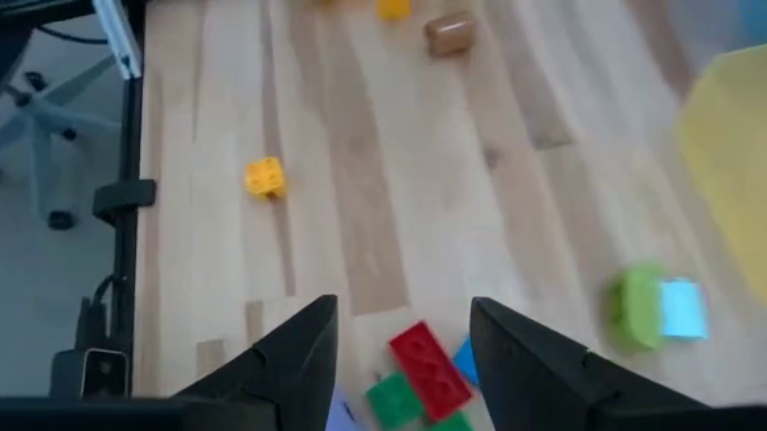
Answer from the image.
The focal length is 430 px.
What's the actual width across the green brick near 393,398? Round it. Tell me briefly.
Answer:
3 centimeters or so.
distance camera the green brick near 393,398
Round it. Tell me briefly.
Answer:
About 30 centimeters from the camera.
